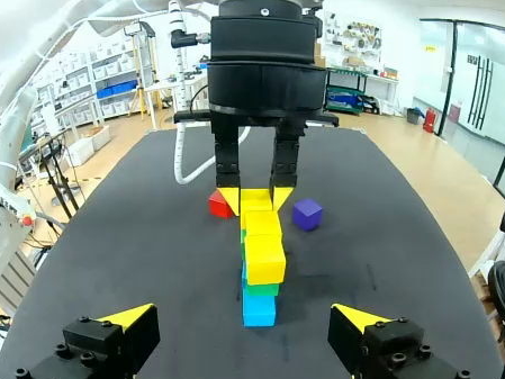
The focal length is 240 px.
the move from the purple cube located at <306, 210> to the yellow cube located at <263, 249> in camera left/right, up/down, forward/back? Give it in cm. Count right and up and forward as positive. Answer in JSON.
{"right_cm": -6.5, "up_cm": -3.9, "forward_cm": -13.1}
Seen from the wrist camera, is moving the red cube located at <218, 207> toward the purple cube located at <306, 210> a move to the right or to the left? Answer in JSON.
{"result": "right"}
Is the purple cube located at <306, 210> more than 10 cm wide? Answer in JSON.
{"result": false}
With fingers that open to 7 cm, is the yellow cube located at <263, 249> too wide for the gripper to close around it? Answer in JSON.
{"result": false}
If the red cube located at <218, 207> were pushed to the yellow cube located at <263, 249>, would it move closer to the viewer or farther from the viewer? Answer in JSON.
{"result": "closer"}
